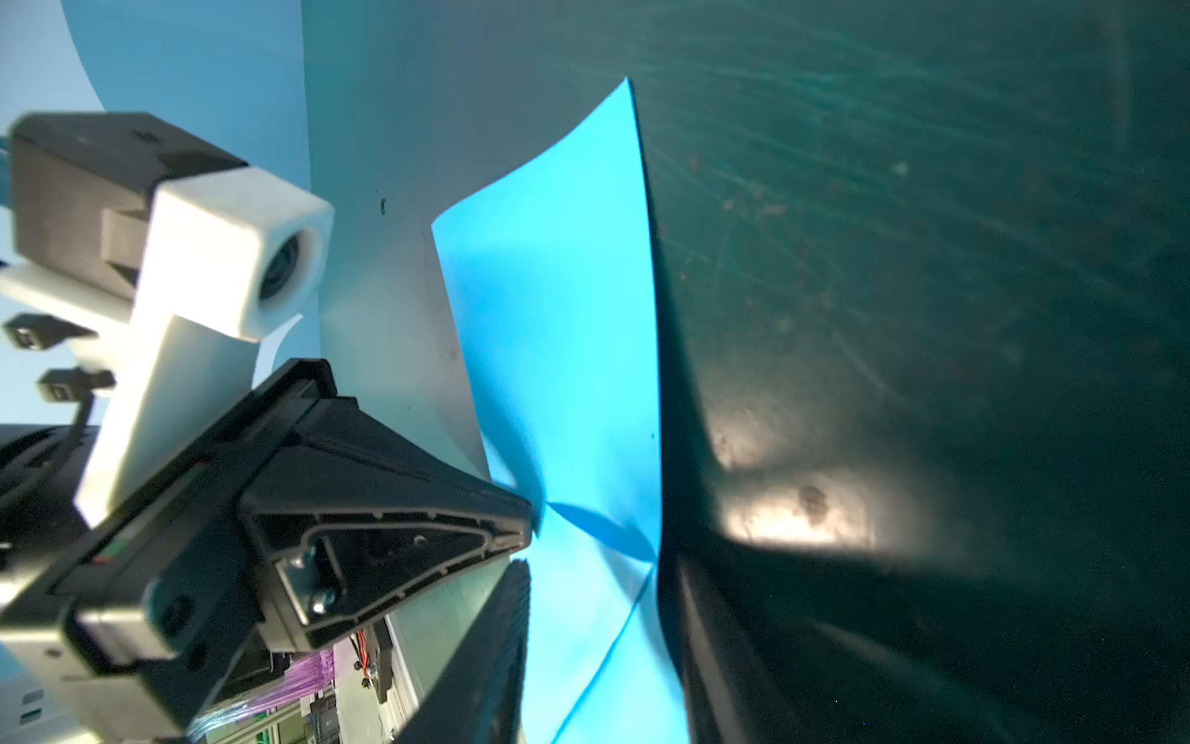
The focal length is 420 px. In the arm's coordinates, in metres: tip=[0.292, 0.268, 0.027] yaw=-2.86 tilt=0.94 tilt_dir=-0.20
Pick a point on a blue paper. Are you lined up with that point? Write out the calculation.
Blue paper: at (543, 243)
Going straight down, the gripper lands at: (642, 559)
Gap right in the picture ≈ -0.037 m
Gap up in the picture ≈ 0.076 m
Picture right, in the arm's axes = (cos(yaw), sin(yaw)) = (cos(-2.86), sin(-2.86)) = (-0.961, -0.278)
Picture up, in the arm's axes = (-sin(yaw), cos(yaw)) = (0.278, -0.961)
Move = gap right * picture right + gap up * picture up = -0.037 * (-0.961, -0.278) + 0.076 * (0.278, -0.961) = (0.057, -0.063) m
Goal = tip + move = (0.292, 0.268) + (0.057, -0.063) = (0.349, 0.205) m
Distance to move = sqrt(0.057^2 + (-0.063)^2) = 0.085 m
Lined up (within 0.02 m)? 0.085 >= 0.02, so no
